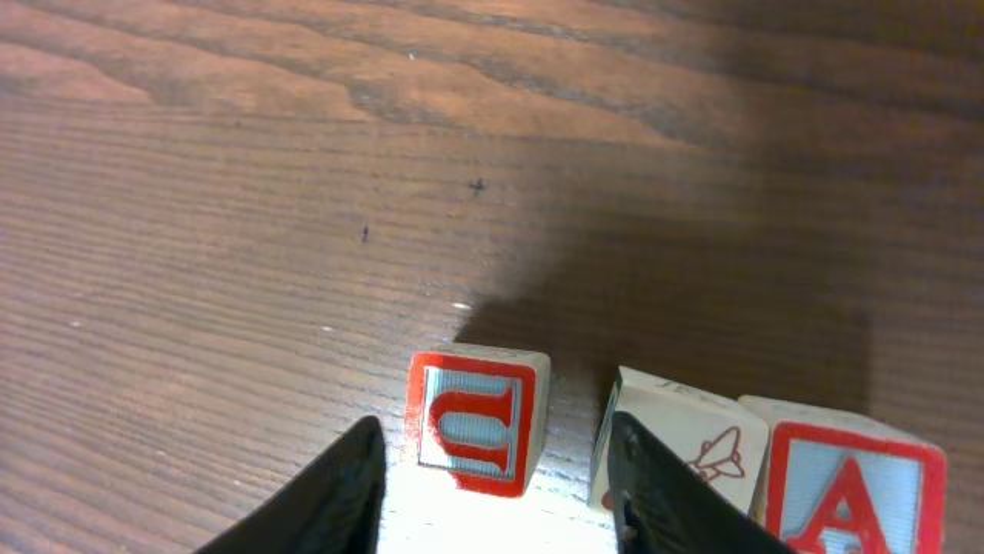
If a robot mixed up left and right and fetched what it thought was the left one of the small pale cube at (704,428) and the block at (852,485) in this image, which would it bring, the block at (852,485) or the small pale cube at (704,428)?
the block

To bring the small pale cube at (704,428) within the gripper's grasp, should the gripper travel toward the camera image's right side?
yes

